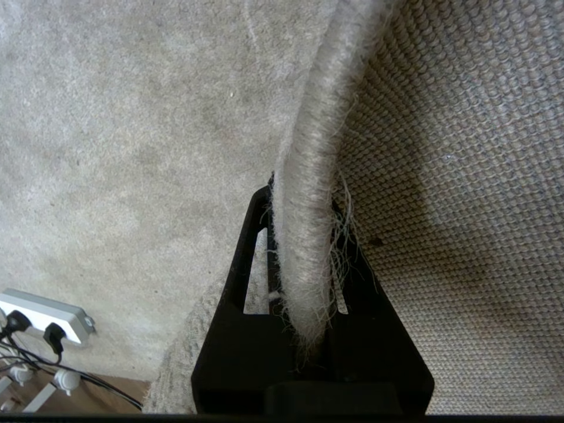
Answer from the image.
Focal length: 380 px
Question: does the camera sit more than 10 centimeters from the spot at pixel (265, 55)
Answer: yes

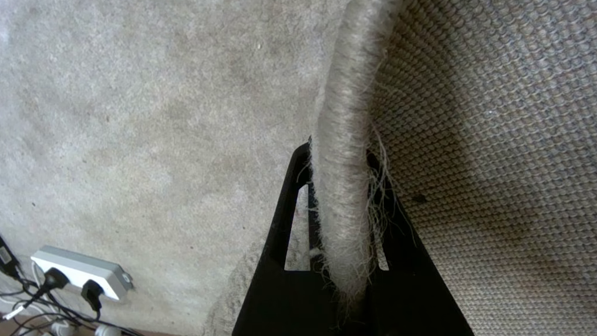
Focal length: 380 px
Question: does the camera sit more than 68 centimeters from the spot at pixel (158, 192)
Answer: no

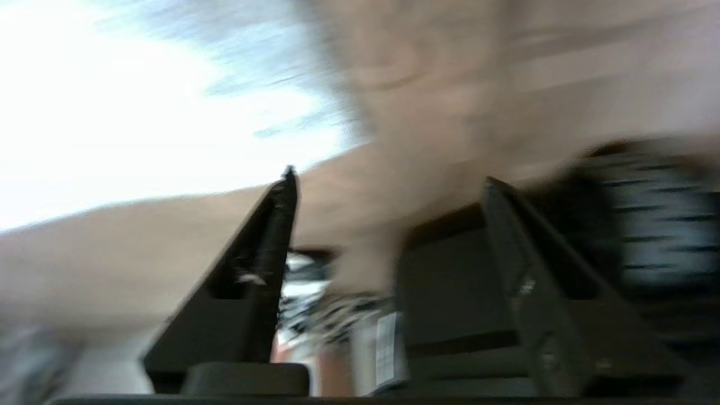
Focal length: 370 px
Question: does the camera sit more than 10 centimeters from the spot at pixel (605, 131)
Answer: yes

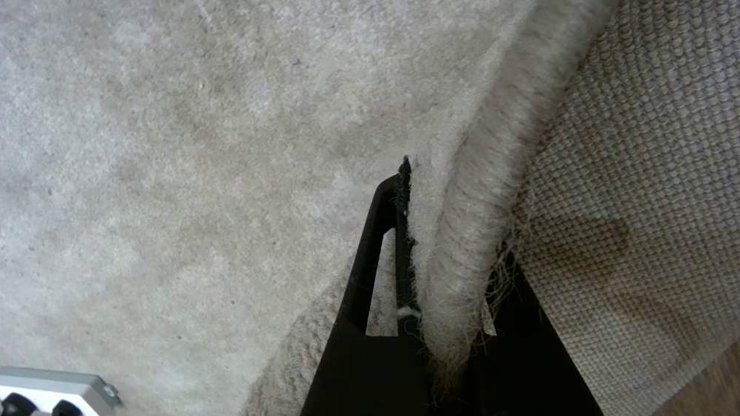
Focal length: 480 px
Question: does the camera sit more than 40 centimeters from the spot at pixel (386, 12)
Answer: no

